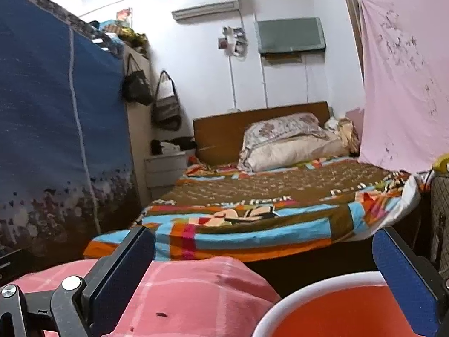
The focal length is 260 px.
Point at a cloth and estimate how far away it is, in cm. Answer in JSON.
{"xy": [448, 33], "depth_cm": 86.7}
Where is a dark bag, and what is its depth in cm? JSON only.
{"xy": [166, 114], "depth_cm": 264.6}
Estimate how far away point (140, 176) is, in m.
2.117
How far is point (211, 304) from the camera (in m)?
0.268
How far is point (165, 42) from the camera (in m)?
2.694
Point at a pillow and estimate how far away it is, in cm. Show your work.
Location: (294, 150)
Edges: (247, 159), (342, 142)
Apparent size = √((342 - 247)² + (159 - 142)²) = 97 px
True size ≈ 82.8 cm
Distance from the camera = focal length × true size / apparent size = 260 × 82.8 / 97 = 221.9 cm
